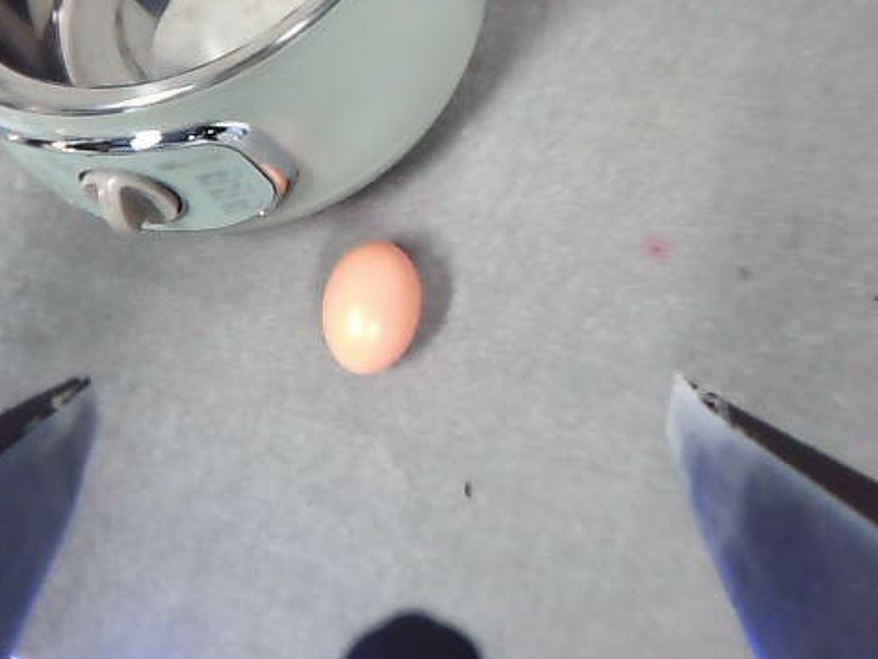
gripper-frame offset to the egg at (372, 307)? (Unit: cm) left: 1.2 centimetres, down: 8.1 centimetres and forward: 20.1 centimetres
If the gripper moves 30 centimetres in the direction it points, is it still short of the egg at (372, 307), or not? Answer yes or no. no
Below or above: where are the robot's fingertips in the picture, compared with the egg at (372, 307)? below
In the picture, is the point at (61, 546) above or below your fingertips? below
